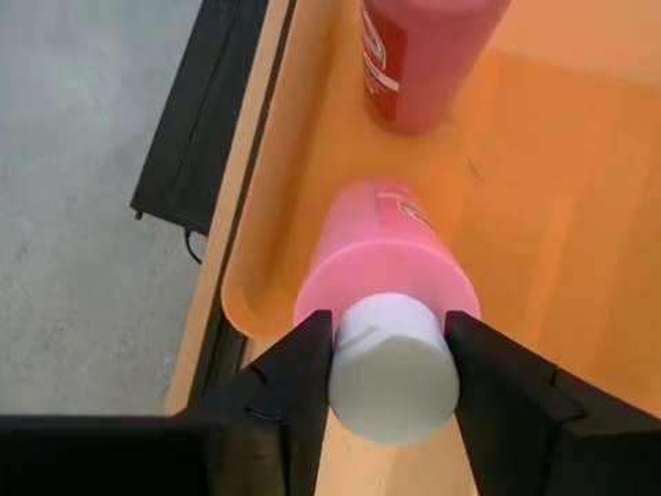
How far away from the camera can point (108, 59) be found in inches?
45.24

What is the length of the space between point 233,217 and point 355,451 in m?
0.150

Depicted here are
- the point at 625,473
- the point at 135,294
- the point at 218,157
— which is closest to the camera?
the point at 625,473

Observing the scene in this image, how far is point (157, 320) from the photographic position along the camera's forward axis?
3.733ft

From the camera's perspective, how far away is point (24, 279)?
117.1cm

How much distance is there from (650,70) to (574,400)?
25.3 cm

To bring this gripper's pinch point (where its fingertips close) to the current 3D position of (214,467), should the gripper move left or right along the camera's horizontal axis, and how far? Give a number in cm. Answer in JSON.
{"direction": "left", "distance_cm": 2.4}

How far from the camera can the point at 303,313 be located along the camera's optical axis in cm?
11.6

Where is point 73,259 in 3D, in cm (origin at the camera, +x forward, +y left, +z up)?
(115.9, 65.6, -3.0)

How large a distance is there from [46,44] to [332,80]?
1.244 meters

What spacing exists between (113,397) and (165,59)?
0.868 metres

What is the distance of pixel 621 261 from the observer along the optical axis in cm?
23.8

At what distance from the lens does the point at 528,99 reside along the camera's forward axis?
0.243 meters

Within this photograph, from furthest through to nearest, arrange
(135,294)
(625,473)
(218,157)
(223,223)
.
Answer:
(135,294) > (218,157) > (223,223) > (625,473)

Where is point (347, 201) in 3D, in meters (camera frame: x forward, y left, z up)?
(0.183, -0.007, 0.019)

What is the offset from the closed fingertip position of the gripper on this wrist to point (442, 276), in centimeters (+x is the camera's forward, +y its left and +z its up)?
(0.2, -1.4, 1.3)

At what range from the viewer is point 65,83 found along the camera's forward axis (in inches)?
45.63

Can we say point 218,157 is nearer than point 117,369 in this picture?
Yes

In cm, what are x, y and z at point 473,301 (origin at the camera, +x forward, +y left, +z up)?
(11.2, -3.6, -1.3)

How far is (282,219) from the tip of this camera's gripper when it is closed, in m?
0.151

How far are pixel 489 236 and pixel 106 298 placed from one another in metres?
1.127

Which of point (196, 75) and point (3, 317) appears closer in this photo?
point (196, 75)

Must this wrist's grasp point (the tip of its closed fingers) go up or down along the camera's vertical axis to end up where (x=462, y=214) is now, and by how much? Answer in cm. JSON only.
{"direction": "up", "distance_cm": 3.9}

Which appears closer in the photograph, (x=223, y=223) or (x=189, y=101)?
(x=223, y=223)

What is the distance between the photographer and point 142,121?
114.1cm

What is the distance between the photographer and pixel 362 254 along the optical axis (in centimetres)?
11.2

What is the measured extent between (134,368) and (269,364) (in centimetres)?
120.9
